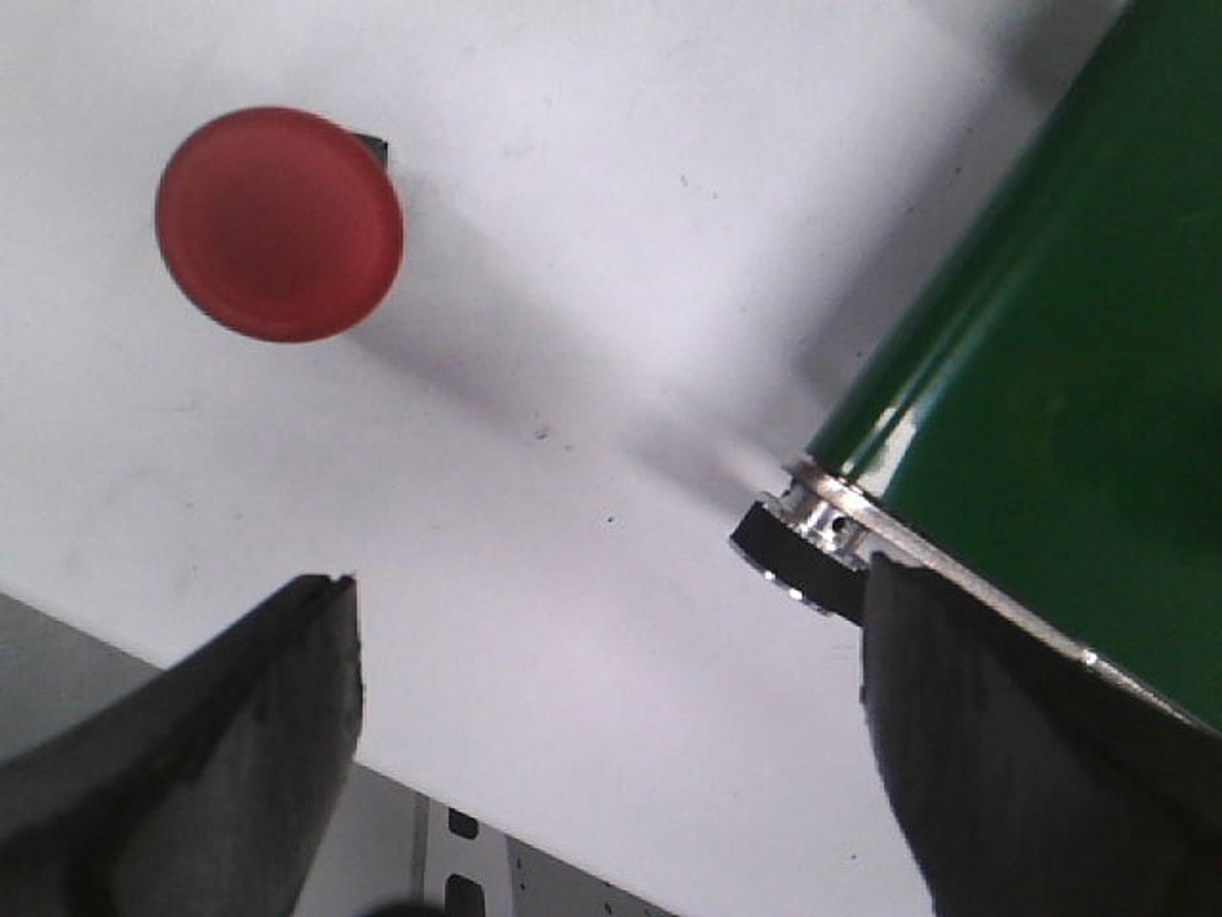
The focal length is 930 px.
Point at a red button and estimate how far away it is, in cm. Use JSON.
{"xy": [277, 209], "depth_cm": 15.1}
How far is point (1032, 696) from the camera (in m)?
0.084
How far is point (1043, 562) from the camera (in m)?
0.209
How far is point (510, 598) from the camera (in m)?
0.260
